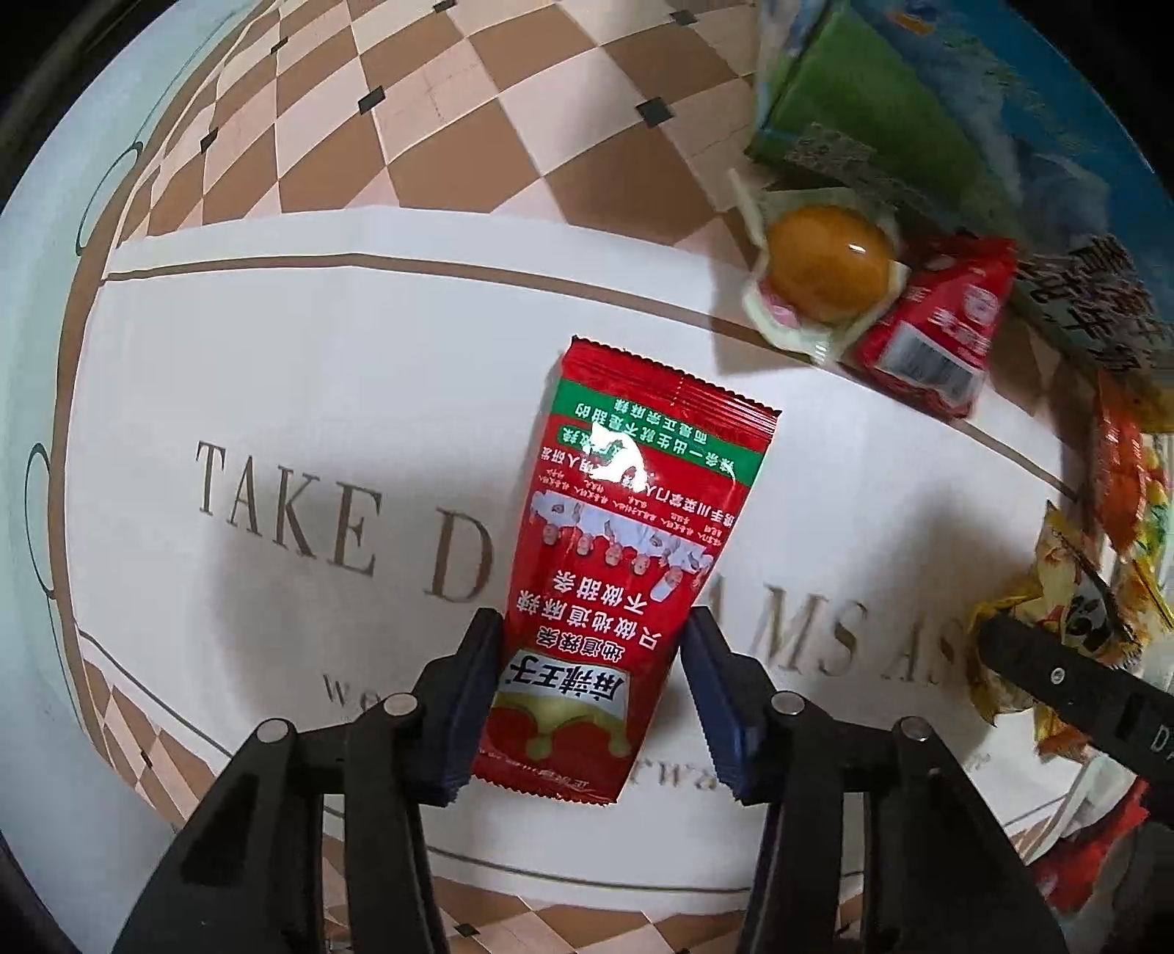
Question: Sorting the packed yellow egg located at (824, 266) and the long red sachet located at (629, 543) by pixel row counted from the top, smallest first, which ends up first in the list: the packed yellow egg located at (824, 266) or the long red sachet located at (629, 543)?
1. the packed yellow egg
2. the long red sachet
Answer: 1. the packed yellow egg

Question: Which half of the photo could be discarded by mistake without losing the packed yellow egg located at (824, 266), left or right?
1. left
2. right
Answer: 1. left

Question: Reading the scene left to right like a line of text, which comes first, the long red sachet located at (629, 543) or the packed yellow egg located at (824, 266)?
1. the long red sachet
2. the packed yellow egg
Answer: 1. the long red sachet

